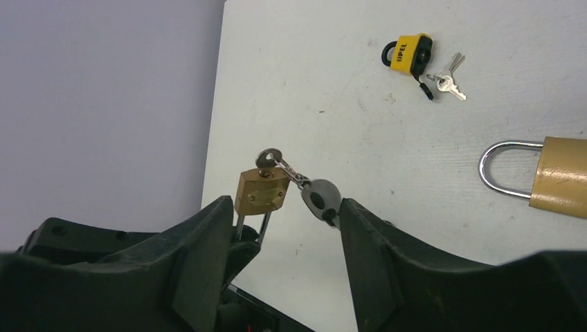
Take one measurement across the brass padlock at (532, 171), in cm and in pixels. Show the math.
Physical size ≈ 6.2 cm
Edges: (532, 142), (532, 206)
Size in pixels = 206 - 142 = 64 px
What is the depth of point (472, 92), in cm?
33.4
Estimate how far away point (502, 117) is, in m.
0.310
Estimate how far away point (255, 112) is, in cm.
64.2
